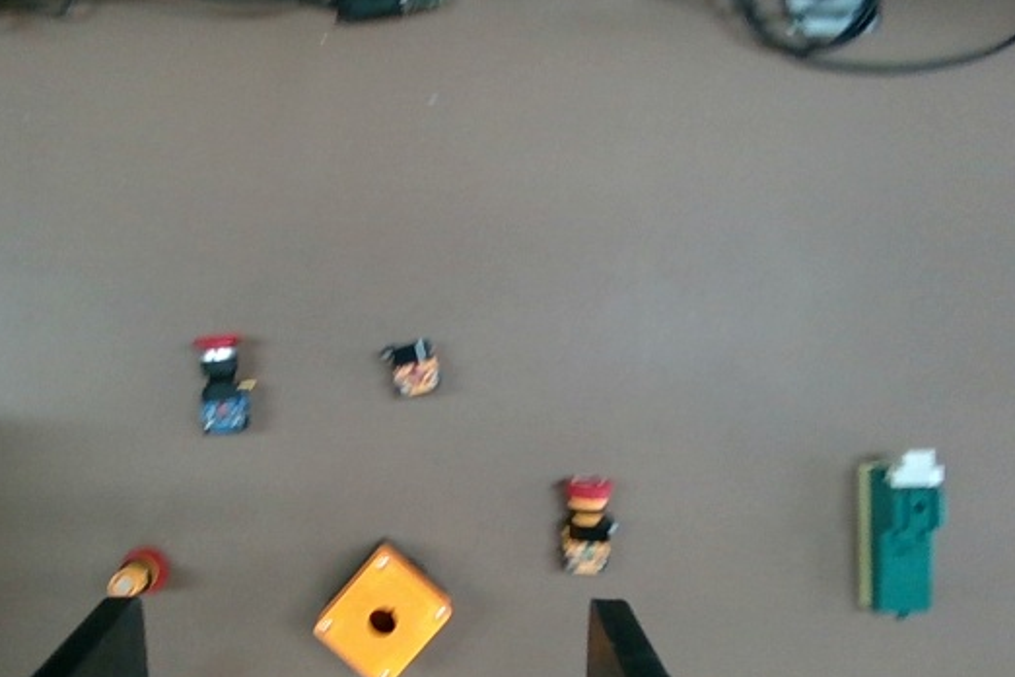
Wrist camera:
**Question:** The load switch at x=905, y=534 from the orange box at x=382, y=617, distance? (Unit: cm) Answer in JSON.
**Answer:** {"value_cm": 42.2}

**Question:** So how long's the load switch? (Unit: cm) Answer in JSON.
**Answer:** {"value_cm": 13.3}

